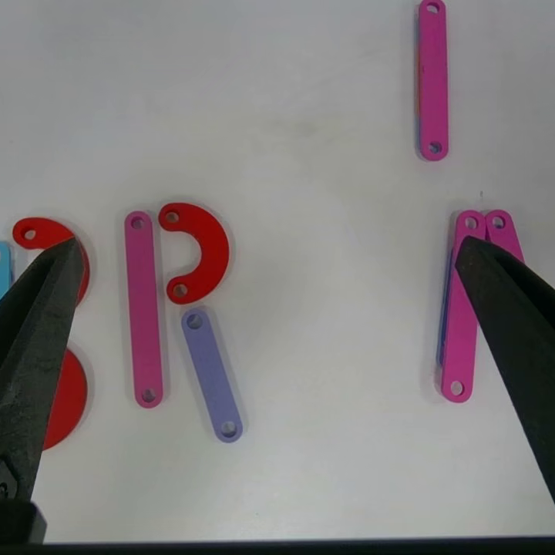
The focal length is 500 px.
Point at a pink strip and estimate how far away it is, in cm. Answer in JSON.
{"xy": [139, 247], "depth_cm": 33.3}
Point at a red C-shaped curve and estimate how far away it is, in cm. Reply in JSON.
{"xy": [184, 218], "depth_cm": 34.0}
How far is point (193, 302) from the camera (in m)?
0.333
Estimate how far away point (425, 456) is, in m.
0.320
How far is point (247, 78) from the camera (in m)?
0.368
